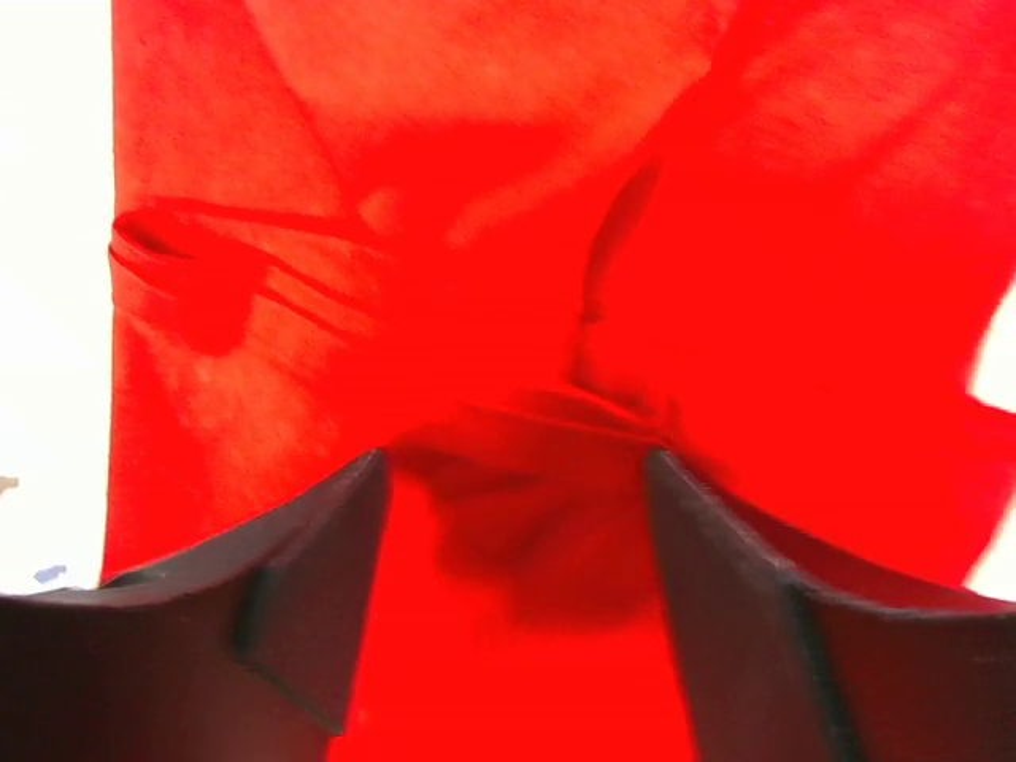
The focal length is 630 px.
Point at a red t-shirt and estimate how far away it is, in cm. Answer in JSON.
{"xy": [516, 245], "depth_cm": 14.2}
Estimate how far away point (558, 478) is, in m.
0.16
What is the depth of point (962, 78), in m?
0.12
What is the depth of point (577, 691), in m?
0.17
